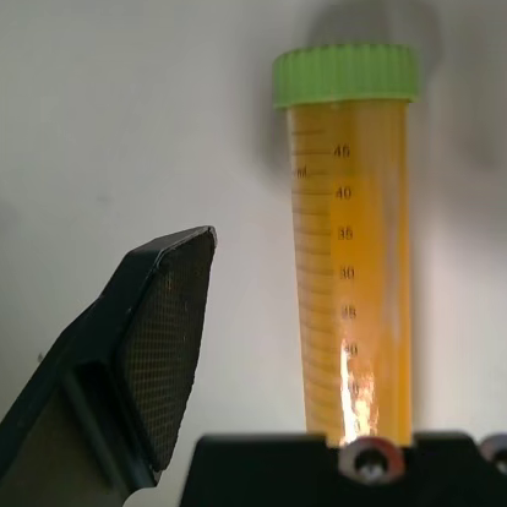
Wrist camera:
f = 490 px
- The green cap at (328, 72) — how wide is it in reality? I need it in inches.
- 0.5 inches
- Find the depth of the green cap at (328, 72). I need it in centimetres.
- 10.5 centimetres
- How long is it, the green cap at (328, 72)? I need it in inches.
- 1.3 inches
